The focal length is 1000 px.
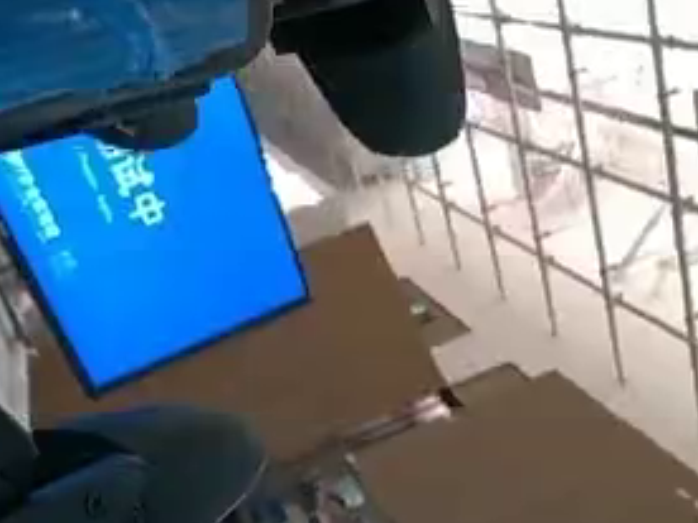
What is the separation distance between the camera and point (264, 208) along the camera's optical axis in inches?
51.58

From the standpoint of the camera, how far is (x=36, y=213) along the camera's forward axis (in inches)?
47.42

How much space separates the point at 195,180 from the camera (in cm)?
125.8

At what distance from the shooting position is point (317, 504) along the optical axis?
11.479 ft

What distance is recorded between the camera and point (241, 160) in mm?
1268

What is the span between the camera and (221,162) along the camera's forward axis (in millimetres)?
1260

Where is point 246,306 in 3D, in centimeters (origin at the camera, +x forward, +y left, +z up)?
(136.6, 14.3, -6.4)

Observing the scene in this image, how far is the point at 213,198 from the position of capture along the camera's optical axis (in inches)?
50.32

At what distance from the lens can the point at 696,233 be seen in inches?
158.33

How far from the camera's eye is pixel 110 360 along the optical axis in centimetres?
132.8
